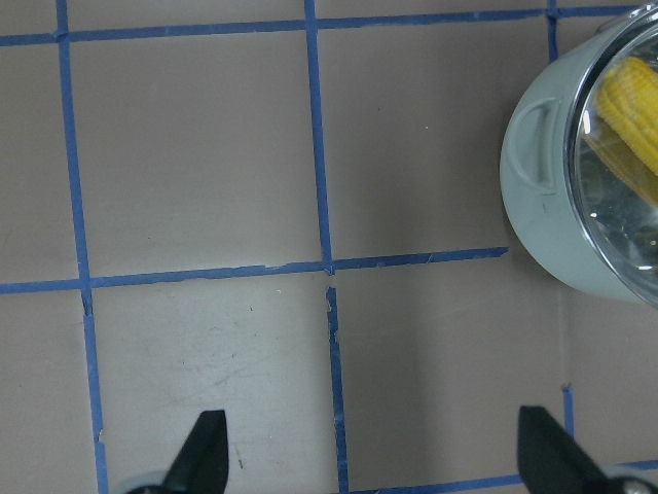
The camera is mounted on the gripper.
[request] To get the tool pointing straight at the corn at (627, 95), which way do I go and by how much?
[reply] 22.9 centimeters to the right, then 15.7 centimeters up
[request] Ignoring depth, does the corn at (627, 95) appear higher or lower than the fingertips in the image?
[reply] higher
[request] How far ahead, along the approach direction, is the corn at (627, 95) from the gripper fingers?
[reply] 25.2 centimeters
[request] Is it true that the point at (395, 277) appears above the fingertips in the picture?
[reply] yes
